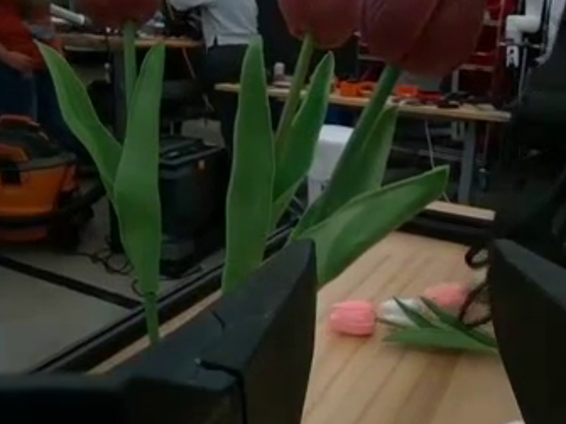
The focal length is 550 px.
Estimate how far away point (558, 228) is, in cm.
45.3
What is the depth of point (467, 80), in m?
3.44
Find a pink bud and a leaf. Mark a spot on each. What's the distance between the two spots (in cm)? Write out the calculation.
Pink bud: at (353, 313), depth ≈ 55.4 cm
Leaf: at (249, 242), depth ≈ 19.5 cm
Difference in the image plane ≈ 12.1 cm
Depth difference = 55.4 − 19.5 = 35.9 cm
Total distance = √(difference in the image plane² + depth difference²) = √(12.1² + 35.9²) = 37.9 cm
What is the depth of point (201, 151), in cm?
255.9
